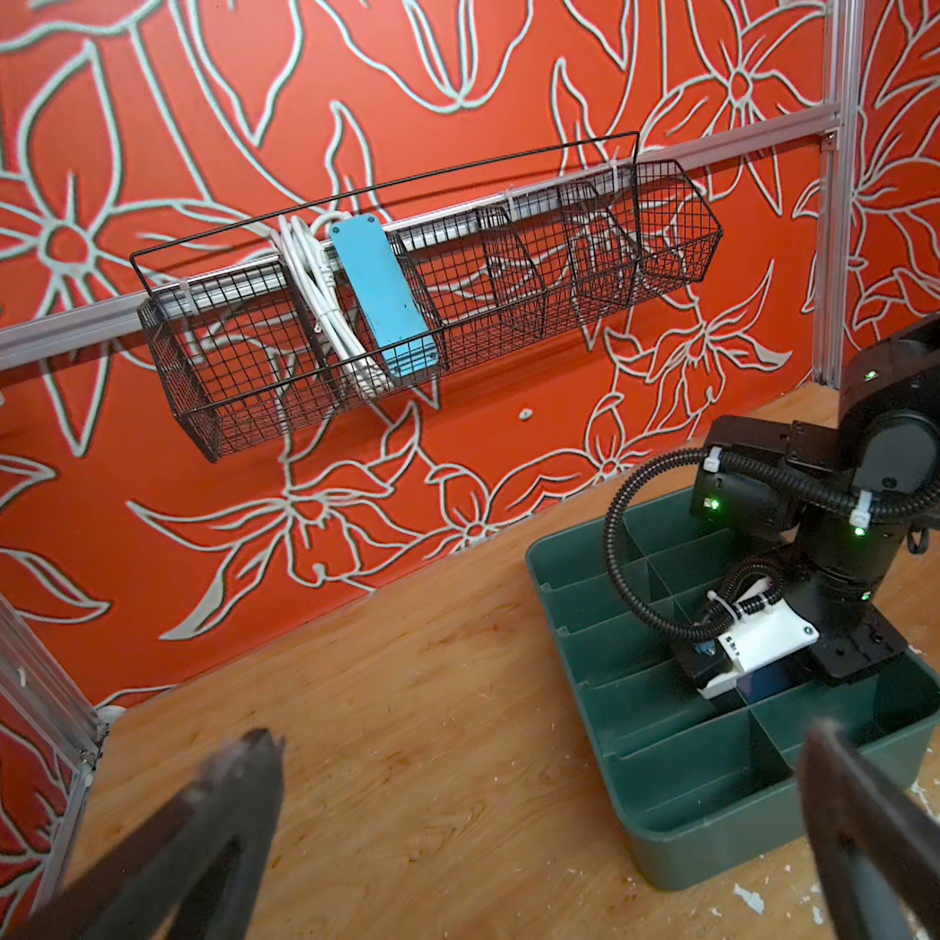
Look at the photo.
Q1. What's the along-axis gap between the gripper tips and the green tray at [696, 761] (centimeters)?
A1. Approximately 17.7 centimeters.

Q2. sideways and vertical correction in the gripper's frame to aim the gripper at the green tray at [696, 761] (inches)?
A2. Right 4.6 inches; down 10.2 inches.

